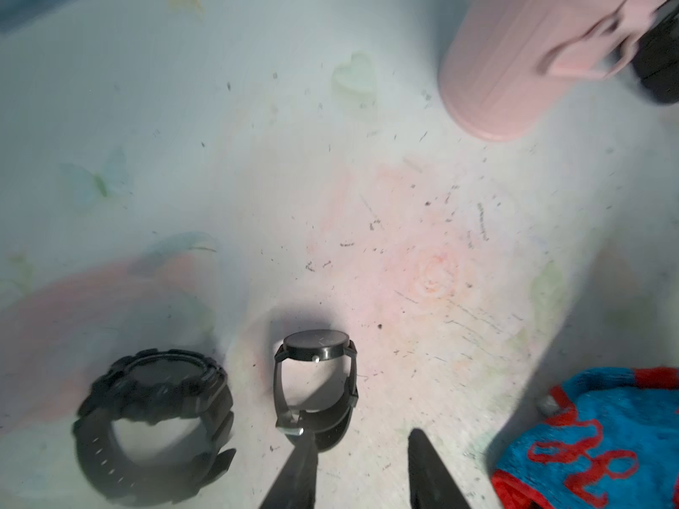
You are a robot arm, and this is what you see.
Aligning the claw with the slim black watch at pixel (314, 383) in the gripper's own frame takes 3.2 centimetres to the left and 5.7 centimetres down.
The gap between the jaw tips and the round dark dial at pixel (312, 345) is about 6.8 centimetres.
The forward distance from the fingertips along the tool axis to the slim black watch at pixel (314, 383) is 7.4 centimetres.
